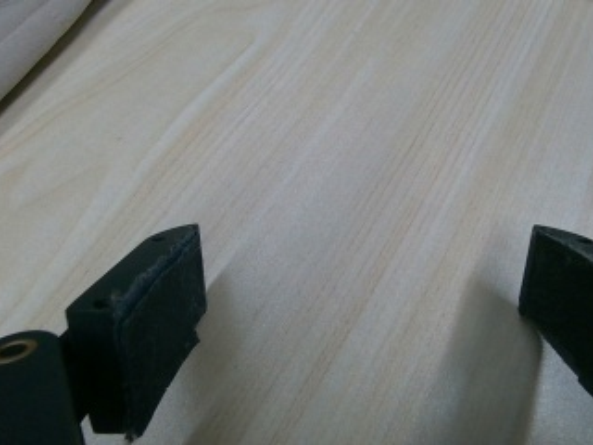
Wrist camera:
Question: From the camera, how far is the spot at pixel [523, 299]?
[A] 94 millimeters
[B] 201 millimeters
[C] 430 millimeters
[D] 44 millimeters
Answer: [A] 94 millimeters

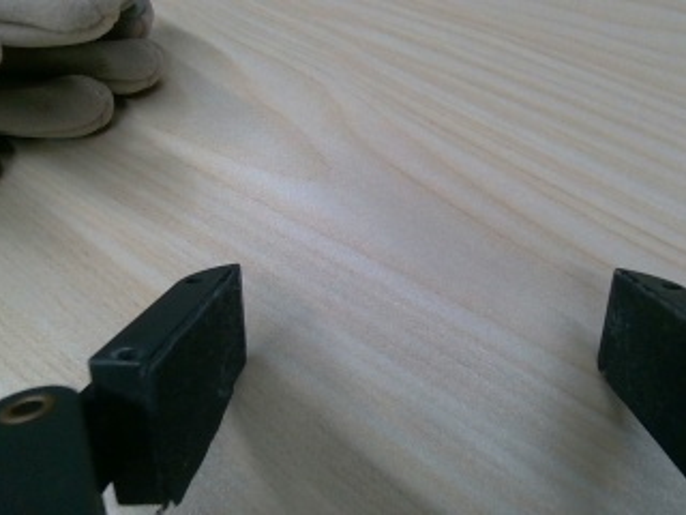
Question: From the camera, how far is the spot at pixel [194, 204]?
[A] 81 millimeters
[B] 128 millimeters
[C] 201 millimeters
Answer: [B] 128 millimeters

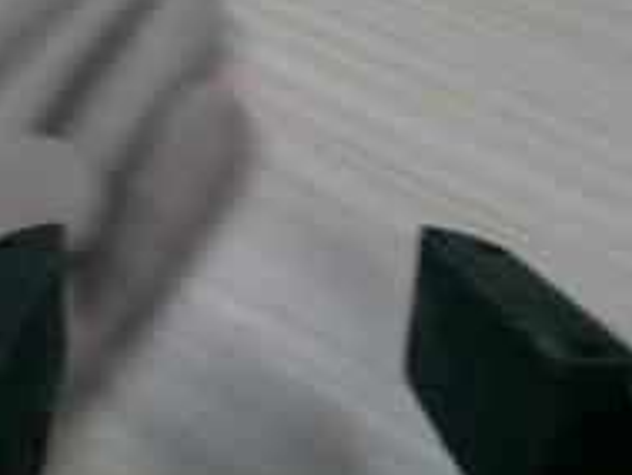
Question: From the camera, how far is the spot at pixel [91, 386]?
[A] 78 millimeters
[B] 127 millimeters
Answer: [B] 127 millimeters

